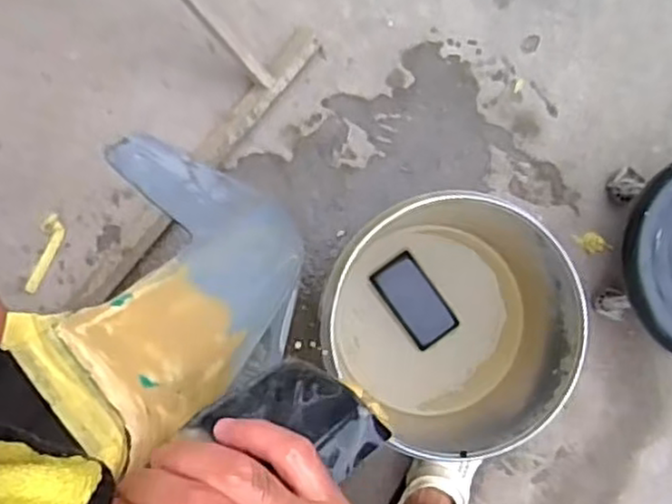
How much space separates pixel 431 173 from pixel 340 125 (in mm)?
160

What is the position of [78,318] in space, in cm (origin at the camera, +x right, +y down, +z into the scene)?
(-11.3, 3.0, 33.3)

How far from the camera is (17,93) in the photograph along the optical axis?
113.5cm

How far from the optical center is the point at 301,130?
1144 mm

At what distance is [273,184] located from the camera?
1.14 m

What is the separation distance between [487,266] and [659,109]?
43.8 centimetres

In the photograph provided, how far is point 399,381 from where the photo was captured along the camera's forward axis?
1000 millimetres

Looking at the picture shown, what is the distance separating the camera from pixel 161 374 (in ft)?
1.15

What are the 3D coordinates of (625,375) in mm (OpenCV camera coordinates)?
(477, 204, 1137)

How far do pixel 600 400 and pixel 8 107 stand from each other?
101.7 cm

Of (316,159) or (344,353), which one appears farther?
(316,159)

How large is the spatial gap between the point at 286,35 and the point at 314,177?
21.7cm

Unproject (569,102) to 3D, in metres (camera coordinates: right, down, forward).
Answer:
(0.383, -0.244, 1.169)

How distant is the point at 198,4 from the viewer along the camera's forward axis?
1.01 meters

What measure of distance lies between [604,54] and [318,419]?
3.416 ft

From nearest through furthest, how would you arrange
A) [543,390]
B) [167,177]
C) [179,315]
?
[179,315], [167,177], [543,390]

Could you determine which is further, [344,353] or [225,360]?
[344,353]

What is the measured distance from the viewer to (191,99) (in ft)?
3.75

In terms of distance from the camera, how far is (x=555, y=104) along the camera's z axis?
3.836ft

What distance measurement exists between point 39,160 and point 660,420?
1.06 meters

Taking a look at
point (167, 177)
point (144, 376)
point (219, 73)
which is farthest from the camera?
point (219, 73)

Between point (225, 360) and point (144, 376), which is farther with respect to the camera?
point (225, 360)

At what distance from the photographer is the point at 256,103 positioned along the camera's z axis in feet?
3.63
